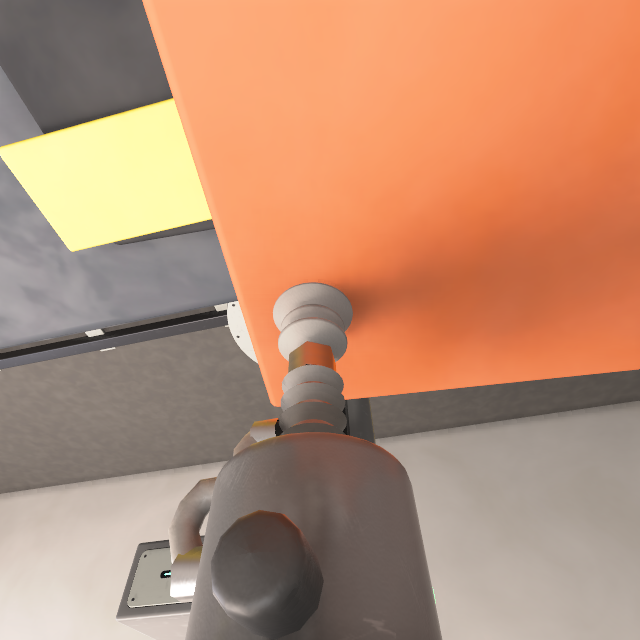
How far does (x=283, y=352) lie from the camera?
116 millimetres

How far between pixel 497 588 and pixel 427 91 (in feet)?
5.30

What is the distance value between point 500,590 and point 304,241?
1.59 meters

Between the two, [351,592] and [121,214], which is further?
[121,214]

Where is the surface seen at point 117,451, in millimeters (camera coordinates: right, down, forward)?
(-927, 602, 1834)

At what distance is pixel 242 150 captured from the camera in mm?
94

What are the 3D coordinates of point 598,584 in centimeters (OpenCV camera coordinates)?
(86.7, 82.3, 124.7)

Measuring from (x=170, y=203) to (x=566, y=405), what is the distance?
189.2 cm

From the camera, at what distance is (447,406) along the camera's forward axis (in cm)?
165.9

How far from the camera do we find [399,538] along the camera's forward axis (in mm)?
62

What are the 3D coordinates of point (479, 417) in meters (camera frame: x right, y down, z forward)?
(0.682, 0.417, 1.712)

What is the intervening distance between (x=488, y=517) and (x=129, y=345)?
1429mm

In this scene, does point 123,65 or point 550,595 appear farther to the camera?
point 550,595

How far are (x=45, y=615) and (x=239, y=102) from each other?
85.59 inches

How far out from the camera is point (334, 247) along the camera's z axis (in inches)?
4.35

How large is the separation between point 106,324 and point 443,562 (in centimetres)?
150.9

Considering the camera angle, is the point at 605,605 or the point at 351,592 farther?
the point at 605,605

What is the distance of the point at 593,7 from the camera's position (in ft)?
0.26

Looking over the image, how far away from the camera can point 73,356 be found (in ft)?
4.71

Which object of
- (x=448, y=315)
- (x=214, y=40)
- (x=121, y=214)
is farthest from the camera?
(x=121, y=214)

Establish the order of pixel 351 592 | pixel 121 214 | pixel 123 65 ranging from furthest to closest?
pixel 121 214 > pixel 123 65 > pixel 351 592

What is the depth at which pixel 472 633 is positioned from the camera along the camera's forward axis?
122.9cm

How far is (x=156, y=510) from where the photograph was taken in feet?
5.88
